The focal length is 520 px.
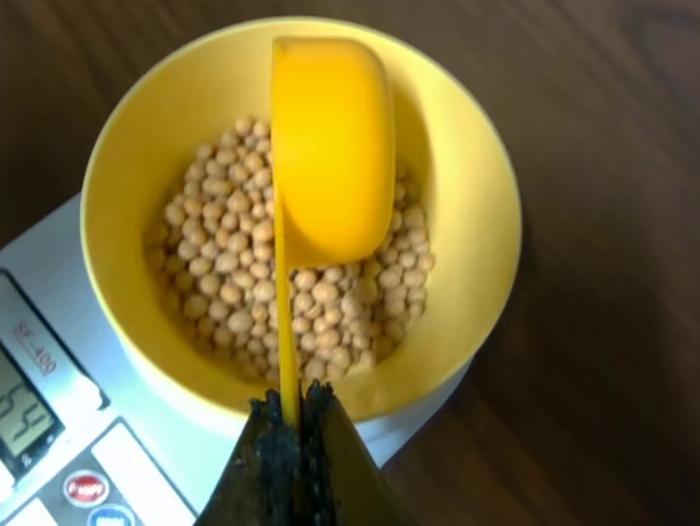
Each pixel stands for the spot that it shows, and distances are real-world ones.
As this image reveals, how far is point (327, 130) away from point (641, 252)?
0.190m

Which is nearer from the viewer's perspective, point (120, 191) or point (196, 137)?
point (120, 191)

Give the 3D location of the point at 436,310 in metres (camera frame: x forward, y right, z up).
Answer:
(0.167, 0.026, -0.015)

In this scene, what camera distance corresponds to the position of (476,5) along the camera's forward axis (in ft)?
0.920

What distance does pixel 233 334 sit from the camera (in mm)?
162

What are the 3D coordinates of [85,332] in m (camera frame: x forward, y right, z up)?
(0.177, -0.095, -0.025)

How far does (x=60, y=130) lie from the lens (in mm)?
221

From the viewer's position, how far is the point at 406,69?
161mm

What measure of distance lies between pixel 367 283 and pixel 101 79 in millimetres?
165

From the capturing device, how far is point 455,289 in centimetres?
16.2

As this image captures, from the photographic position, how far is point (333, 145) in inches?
4.80

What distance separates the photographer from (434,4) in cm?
27.6

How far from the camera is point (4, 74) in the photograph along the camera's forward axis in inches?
8.81

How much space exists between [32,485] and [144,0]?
225 millimetres

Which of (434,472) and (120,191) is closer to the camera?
(120,191)

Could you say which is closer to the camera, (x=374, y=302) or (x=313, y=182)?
(x=313, y=182)

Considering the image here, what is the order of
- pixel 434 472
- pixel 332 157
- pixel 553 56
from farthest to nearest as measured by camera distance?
pixel 553 56
pixel 434 472
pixel 332 157

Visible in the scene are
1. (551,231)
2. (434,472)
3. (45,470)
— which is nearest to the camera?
(45,470)

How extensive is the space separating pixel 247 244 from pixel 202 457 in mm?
75

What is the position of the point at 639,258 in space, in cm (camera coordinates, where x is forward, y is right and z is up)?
(25.1, 12.9, 0.2)

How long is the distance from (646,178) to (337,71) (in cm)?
19.9

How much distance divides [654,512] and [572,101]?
184mm

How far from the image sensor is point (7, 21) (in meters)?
0.232
